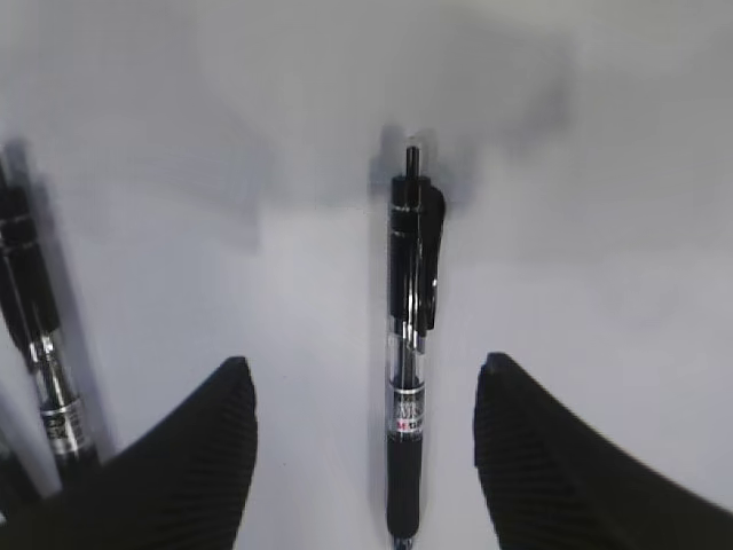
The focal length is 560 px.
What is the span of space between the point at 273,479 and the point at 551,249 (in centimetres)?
12.0

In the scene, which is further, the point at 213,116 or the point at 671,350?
the point at 671,350

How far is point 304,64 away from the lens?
0.510 feet

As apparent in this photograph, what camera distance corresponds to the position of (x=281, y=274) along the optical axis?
17.2 centimetres

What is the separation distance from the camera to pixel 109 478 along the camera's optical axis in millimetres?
75

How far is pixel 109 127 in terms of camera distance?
156 mm

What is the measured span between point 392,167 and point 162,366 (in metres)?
0.095

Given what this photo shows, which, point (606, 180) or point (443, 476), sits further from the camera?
point (443, 476)

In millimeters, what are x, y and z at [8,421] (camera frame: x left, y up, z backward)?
(112, -52, -177)

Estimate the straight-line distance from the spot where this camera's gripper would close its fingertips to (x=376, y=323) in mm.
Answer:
58

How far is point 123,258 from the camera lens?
0.547 ft

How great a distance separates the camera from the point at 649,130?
0.167 meters

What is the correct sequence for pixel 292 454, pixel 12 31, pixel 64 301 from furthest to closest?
pixel 292 454 > pixel 64 301 > pixel 12 31

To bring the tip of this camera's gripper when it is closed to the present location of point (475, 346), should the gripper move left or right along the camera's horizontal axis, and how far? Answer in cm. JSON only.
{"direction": "right", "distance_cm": 3.6}

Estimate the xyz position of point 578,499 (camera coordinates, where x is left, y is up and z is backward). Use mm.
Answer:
(-26, -30, -69)

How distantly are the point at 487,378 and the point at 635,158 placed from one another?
0.099m

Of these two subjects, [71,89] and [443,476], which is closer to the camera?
[71,89]

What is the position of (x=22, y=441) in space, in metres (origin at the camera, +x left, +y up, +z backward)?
(0.110, -0.060, -0.180)

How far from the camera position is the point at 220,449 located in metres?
0.091

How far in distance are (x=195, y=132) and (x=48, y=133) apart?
3.9 cm

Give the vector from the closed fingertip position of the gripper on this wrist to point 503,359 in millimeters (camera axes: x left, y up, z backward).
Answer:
(-28, 4, 7)

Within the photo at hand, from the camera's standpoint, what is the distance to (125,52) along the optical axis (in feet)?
0.497

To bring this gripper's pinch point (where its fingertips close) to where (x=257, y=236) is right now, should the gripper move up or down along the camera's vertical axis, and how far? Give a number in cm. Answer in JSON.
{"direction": "up", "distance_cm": 3.1}

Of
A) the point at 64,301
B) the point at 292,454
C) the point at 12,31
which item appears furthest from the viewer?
the point at 292,454

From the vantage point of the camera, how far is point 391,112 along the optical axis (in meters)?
0.160

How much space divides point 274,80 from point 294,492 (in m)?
0.135

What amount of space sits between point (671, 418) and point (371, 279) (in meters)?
0.117
